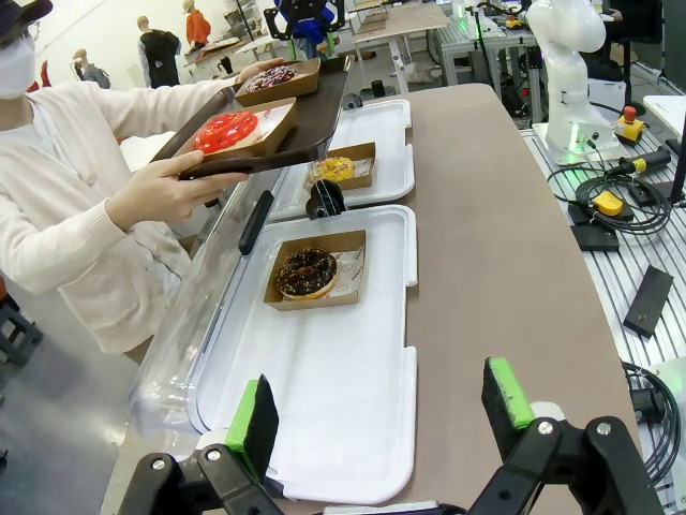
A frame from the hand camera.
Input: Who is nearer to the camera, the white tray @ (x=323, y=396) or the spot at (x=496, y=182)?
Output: The white tray @ (x=323, y=396).
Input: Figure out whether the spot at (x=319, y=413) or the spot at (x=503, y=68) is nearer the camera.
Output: The spot at (x=319, y=413).
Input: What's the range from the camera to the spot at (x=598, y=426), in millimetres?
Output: Approx. 90 mm.
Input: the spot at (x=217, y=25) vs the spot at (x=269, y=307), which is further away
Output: The spot at (x=217, y=25).
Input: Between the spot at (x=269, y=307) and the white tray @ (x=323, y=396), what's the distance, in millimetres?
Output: Approx. 181 mm.
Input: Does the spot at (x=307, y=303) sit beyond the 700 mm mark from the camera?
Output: No.
